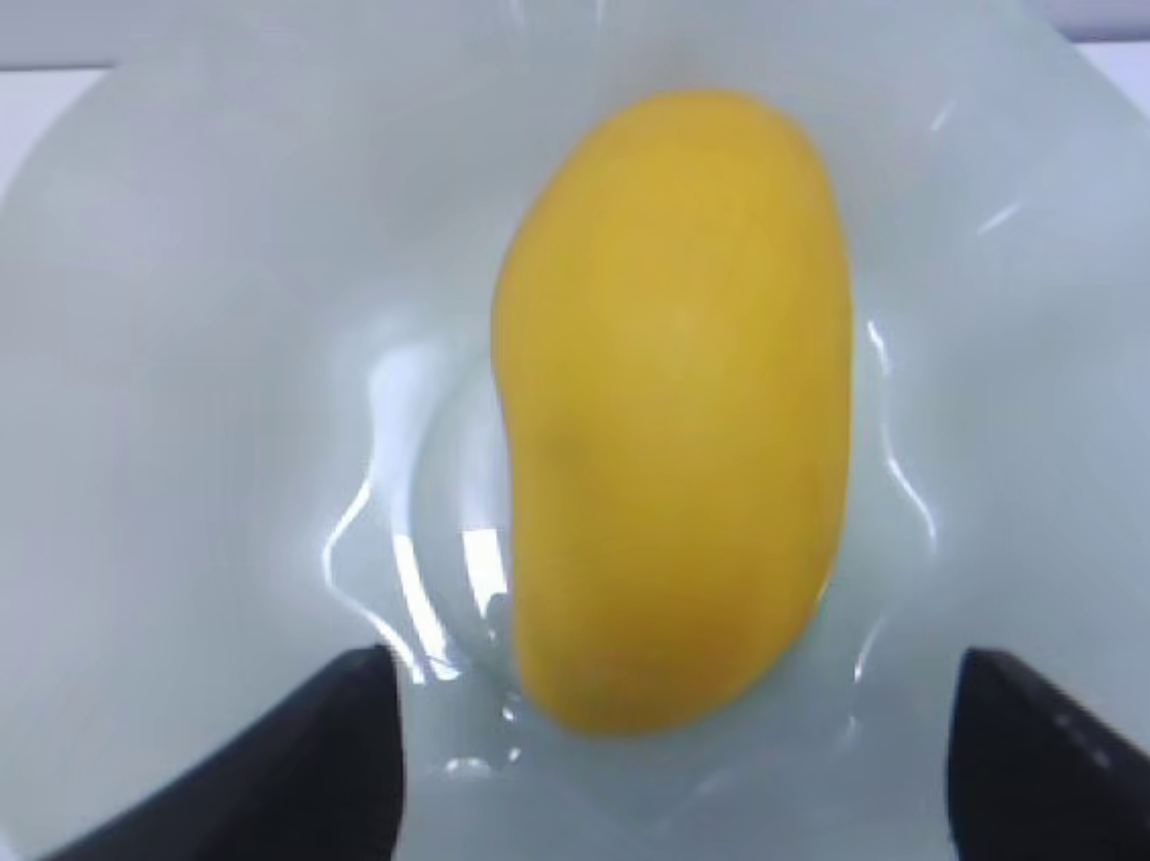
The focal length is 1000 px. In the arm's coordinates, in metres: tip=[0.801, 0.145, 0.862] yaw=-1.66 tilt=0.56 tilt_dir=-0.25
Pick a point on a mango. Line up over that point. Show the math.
Mango: at (672, 410)
Going straight down, the gripper lands at: (642, 718)
Offset right in the picture ≈ 0.002 m
Offset up in the picture ≈ 0.047 m
Picture right, in the arm's axes = (cos(yaw), sin(yaw)) = (cos(-1.66), sin(-1.66)) = (-0.089, -0.996)
Picture up, in the arm's axes = (-sin(yaw), cos(yaw)) = (0.996, -0.089)
Move = offset right × picture right + offset up × picture up = 0.002 × (-0.089, -0.996) + 0.047 × (0.996, -0.089) = (0.047, -0.006) m
Goal = tip + move = (0.801, 0.145) + (0.047, -0.006) = (0.848, 0.139) m
Length of the move = √(0.047² + (-0.006)²) = 0.047 m
Lined up to begin with (within 0.02 m)? 0.047 ≥ 0.02, so no
